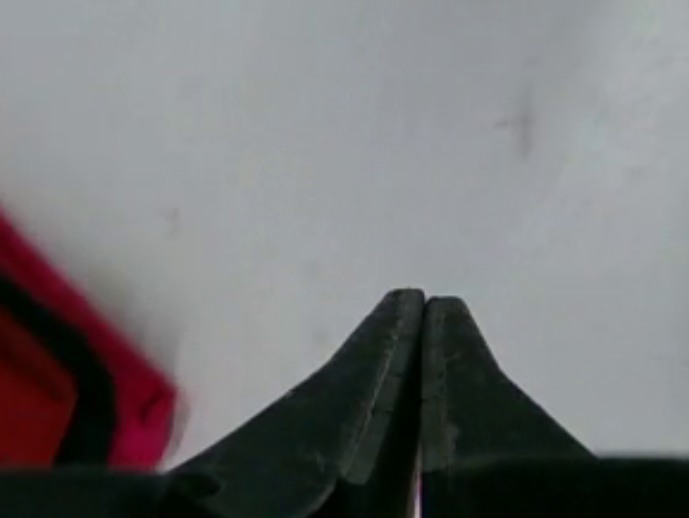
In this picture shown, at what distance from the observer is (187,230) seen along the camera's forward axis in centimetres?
42.3

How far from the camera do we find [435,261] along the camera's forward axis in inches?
14.53

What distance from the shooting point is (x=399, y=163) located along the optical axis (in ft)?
1.196

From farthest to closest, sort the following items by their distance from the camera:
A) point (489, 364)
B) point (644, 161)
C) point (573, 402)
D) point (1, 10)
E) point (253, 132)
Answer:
1. point (1, 10)
2. point (253, 132)
3. point (573, 402)
4. point (644, 161)
5. point (489, 364)

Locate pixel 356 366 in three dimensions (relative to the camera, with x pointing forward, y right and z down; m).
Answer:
(0.110, 0.002, 0.012)

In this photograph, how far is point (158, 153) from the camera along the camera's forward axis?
419 mm

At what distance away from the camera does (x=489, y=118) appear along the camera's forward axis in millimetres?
342

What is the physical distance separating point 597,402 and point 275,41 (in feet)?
0.624

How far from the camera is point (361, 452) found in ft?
0.283

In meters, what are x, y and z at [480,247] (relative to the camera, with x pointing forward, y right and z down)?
(0.358, 0.053, -0.005)

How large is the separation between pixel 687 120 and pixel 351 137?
5.17 inches

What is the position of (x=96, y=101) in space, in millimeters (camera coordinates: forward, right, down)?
(427, -109, -71)

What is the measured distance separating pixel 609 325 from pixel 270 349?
0.501 feet

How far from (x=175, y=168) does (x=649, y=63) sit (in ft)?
0.689

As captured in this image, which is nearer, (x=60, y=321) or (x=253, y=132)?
(x=253, y=132)

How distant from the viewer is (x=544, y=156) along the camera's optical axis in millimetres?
336

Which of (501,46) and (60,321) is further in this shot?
(60,321)

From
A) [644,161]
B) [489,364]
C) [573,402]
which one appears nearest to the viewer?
[489,364]

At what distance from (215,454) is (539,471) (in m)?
0.056

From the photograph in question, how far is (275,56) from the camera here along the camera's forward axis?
377mm

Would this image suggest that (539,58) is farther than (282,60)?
No

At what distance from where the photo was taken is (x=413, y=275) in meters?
0.376

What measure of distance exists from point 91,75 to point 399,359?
34.6 centimetres
